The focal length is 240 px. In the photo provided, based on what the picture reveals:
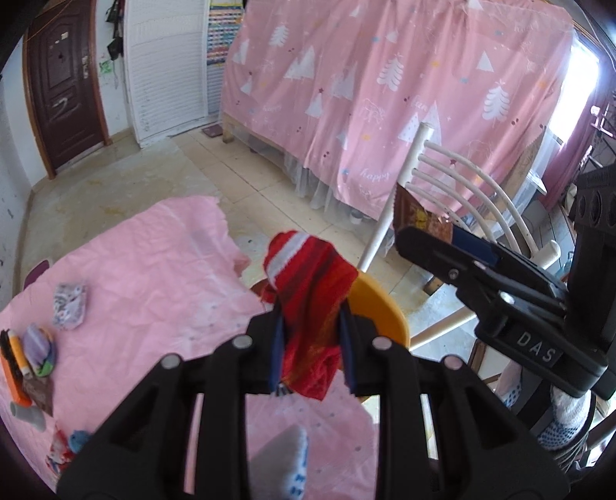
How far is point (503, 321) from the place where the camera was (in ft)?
0.21

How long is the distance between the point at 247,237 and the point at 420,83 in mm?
1156

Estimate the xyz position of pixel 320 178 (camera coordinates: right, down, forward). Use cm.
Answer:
(4.9, -35.4, 127.2)

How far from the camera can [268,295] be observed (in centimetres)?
11.7

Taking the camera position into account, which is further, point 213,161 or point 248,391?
point 213,161

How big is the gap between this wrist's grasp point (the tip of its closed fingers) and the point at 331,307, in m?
0.03

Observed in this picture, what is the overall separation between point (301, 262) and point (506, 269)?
5.78 inches

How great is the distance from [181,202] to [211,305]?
0.16m

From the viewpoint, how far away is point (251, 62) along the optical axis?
1228 millimetres

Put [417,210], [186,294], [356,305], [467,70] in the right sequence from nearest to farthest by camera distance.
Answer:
[417,210]
[186,294]
[356,305]
[467,70]

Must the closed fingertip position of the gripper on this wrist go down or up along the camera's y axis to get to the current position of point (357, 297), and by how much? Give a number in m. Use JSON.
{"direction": "down", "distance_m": 0.062}

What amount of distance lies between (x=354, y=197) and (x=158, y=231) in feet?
3.47

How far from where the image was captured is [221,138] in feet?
6.26

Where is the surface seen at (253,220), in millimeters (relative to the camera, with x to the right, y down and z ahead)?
(-327, -129, 1330)

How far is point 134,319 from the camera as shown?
172mm

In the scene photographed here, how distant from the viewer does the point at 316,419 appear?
151mm

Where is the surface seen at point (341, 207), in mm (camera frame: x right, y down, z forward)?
(168, -198, 1290)

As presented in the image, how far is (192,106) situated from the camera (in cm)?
186.8

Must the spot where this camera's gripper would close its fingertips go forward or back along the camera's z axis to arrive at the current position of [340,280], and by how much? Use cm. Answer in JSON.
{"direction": "back", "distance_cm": 2.6}

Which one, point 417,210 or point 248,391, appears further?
point 417,210

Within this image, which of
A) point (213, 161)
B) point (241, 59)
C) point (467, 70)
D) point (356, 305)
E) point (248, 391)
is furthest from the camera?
point (213, 161)

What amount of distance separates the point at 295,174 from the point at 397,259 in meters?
0.78

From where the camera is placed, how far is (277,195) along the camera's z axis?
149.3 centimetres

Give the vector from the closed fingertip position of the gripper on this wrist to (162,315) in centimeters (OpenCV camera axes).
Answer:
(-13.7, 3.3, 5.0)

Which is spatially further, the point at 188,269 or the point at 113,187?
the point at 113,187

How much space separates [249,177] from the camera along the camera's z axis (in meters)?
1.58

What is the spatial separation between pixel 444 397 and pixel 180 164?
1990 millimetres
